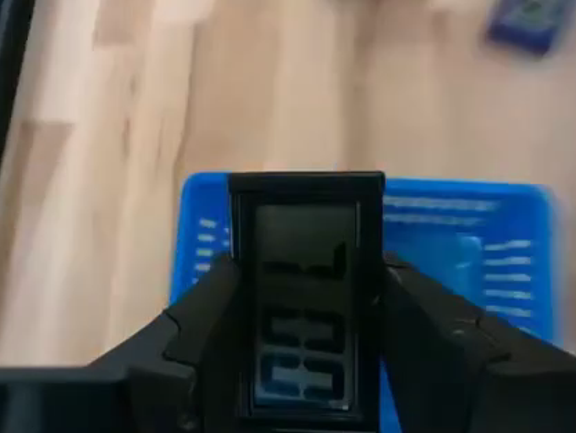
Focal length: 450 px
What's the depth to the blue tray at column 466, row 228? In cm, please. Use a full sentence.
The distance between the lens and the blue tray at column 466, row 228 is 20.9 centimetres.
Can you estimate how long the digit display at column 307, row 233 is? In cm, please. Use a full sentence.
Physically, the digit display at column 307, row 233 is about 4.3 centimetres in length.
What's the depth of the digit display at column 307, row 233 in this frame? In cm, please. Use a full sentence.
The camera is separated from the digit display at column 307, row 233 by 9.6 centimetres.
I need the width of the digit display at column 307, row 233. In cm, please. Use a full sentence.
The real width of the digit display at column 307, row 233 is roughly 2.1 centimetres.
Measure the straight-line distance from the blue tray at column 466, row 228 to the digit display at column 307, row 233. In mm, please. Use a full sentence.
The blue tray at column 466, row 228 and the digit display at column 307, row 233 are 140 millimetres apart.
